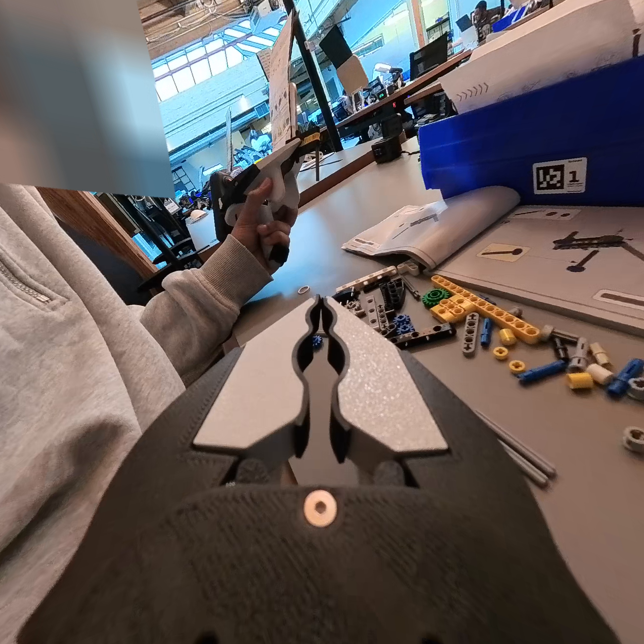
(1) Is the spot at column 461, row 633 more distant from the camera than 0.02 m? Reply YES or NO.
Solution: YES
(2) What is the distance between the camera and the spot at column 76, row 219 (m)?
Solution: Around 1.455 m.
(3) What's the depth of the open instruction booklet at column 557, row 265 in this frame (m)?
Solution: I'd estimate 0.200 m.
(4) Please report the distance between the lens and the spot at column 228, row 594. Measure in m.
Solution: Roughly 0.040 m from the viewpoint.
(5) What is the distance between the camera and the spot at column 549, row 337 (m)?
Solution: Around 0.162 m.
